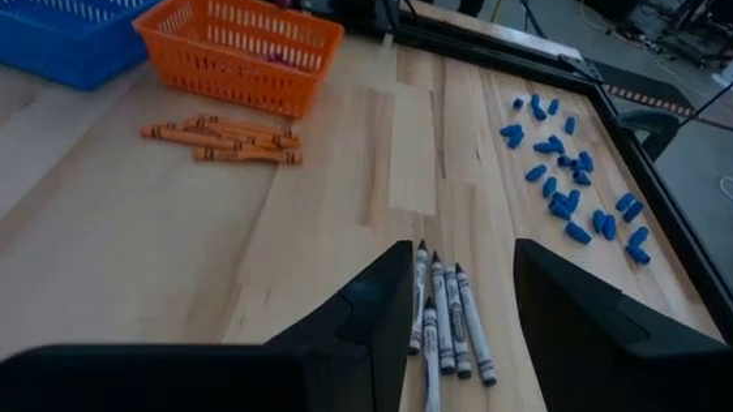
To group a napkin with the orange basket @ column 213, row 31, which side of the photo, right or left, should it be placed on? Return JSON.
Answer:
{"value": "left"}
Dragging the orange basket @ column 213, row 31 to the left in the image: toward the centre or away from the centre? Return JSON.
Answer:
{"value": "away from the centre"}
